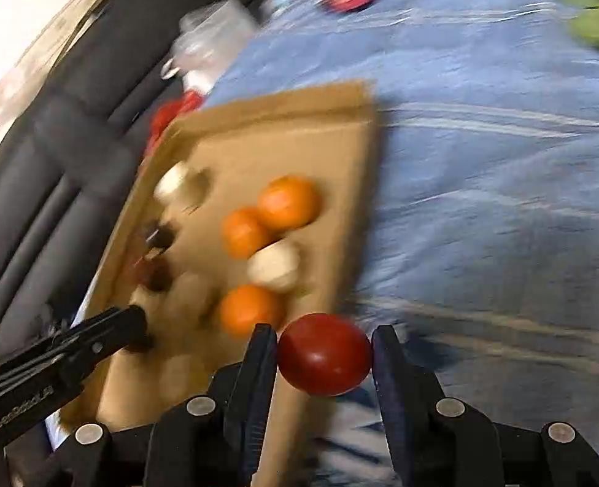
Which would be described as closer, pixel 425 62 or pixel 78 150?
pixel 425 62

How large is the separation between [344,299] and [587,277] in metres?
0.136

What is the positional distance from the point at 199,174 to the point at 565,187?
294mm

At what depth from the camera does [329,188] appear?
0.259 meters

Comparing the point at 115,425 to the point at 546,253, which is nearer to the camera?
the point at 546,253

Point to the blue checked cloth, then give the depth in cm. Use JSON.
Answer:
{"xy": [571, 194], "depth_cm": 17.2}

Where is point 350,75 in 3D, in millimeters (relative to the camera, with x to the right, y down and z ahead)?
(42, -142, 295)

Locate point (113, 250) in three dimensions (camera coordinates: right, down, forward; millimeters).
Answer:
(-161, 7, 299)

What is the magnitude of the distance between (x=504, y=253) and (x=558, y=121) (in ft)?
0.339

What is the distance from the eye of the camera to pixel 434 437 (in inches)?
2.76

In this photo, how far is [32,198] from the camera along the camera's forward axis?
2.926ft

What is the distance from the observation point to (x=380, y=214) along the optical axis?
23.0 cm

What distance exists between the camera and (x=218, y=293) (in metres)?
0.259

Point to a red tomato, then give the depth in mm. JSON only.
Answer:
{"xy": [324, 354], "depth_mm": 110}

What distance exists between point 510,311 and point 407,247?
70 mm

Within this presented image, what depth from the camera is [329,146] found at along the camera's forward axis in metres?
0.278

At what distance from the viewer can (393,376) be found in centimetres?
8.9

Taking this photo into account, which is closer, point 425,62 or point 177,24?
point 425,62

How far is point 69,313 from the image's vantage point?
0.908 meters
